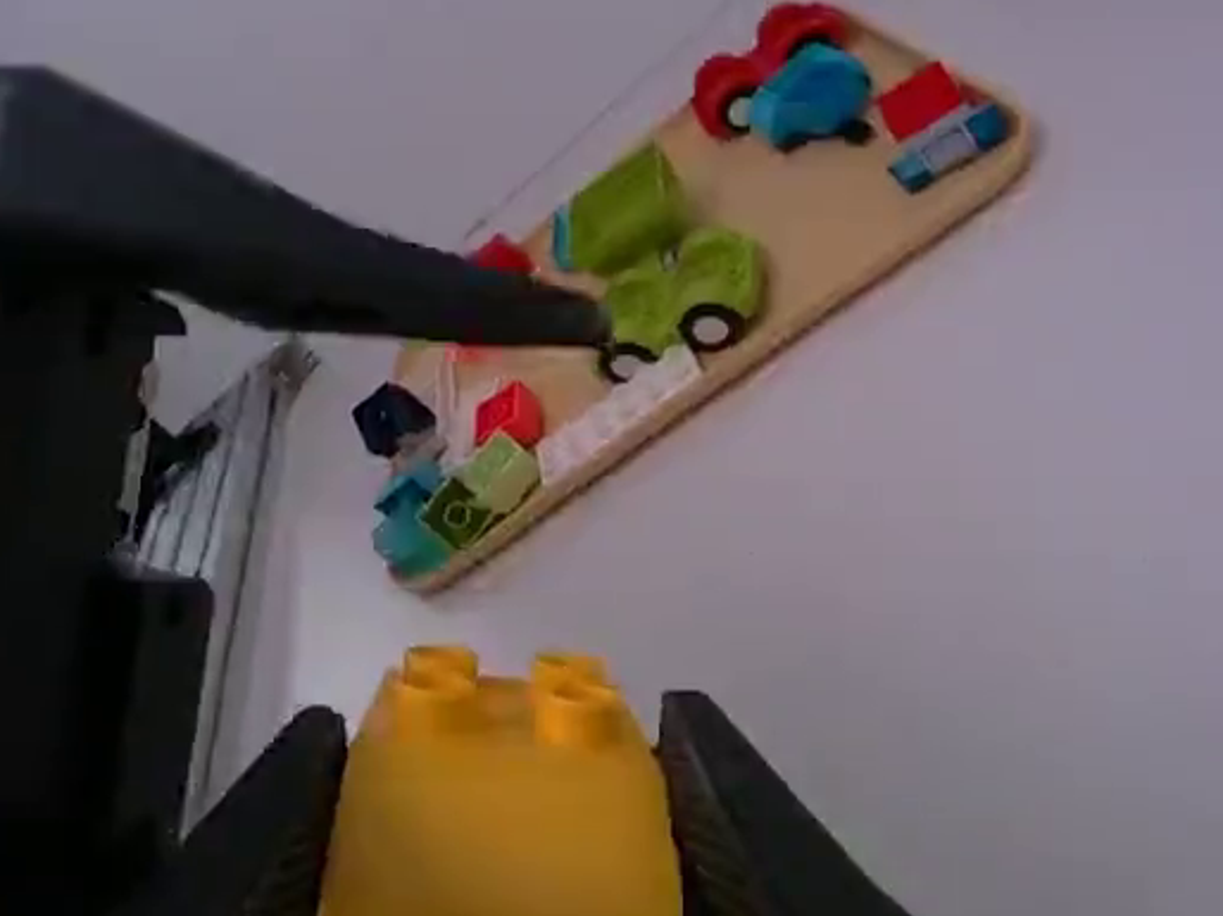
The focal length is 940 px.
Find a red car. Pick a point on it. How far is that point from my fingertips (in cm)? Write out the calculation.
Where the fingertips would meet: pixel (511, 752), depth ≈ 9.5 cm
Red car: pixel (726, 79), depth ≈ 56.1 cm
Ahead = object depth - fingertip depth = 56.1 - 9.5 = 46.6 cm
Right of the fingertips ≈ 13.3 cm
Down from the fingertips ≈ -23.5 cm
Total distance = √(ahead² + right² + down²) = √(46.6² + 13.3² + (-23.5)²) = 53.9 cm
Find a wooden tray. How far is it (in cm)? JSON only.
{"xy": [838, 227], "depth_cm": 44.4}
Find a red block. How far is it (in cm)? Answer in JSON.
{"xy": [515, 412], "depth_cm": 50.3}
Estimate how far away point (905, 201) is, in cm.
42.3
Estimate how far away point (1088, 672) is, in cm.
25.3
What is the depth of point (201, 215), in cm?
11.5
